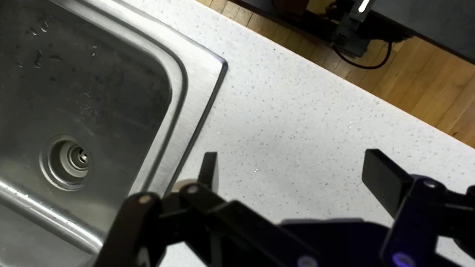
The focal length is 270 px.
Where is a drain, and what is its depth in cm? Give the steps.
Pixel: (65, 158)
Edge pixels: (47, 146), (85, 182)
Apparent size = sqrt((85 - 47)^2 + (182 - 146)^2) = 52 px
True size: about 10.3 cm
Depth = focal length * true size / apparent size = 270 * 10.3 / 52 = 53.5 cm
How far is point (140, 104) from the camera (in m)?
0.477
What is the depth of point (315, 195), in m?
0.332
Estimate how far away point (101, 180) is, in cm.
52.5
